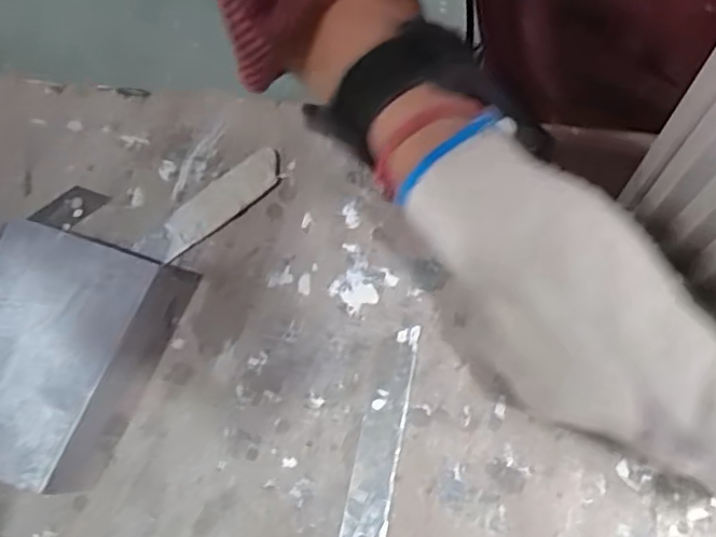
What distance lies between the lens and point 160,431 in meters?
0.296

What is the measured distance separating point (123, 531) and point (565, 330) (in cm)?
20.4

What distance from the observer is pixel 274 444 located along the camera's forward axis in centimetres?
28.8

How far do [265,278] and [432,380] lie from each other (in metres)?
0.091

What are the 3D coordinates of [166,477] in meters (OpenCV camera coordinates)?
(-0.079, 0.088, 0.291)

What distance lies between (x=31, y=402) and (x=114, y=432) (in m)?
0.035

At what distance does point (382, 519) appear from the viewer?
27.3cm

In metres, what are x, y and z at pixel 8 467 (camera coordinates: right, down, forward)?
(-0.134, 0.077, 0.276)

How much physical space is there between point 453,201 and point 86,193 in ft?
0.674

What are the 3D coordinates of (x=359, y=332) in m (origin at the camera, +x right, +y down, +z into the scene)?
(0.001, 0.029, 0.298)

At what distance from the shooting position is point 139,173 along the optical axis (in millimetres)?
338

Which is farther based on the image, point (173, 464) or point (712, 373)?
point (173, 464)

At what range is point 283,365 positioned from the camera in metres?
0.299

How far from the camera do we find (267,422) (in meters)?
0.292

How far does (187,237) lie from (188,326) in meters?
0.042

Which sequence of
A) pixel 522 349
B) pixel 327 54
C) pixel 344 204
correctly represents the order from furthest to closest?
1. pixel 344 204
2. pixel 327 54
3. pixel 522 349

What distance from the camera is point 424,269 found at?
0.303 m

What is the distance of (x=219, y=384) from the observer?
29.9cm

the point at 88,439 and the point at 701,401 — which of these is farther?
the point at 88,439

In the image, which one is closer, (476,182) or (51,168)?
(476,182)

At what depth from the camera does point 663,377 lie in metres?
0.182

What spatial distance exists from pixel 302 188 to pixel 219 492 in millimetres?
141

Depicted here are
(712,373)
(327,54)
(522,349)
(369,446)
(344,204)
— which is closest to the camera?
(712,373)
